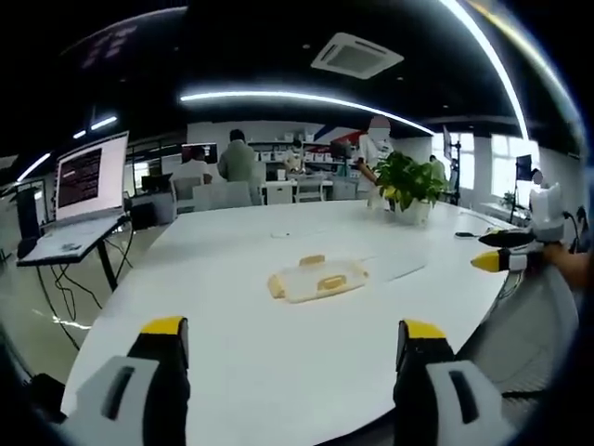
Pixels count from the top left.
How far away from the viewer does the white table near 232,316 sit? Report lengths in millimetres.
290 mm

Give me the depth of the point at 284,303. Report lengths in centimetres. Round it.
33 cm

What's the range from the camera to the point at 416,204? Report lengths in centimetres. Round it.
73 cm

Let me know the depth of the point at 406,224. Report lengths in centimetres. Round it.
80 cm

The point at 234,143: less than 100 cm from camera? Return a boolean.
false

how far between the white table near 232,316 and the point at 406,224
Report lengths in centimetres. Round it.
82 cm

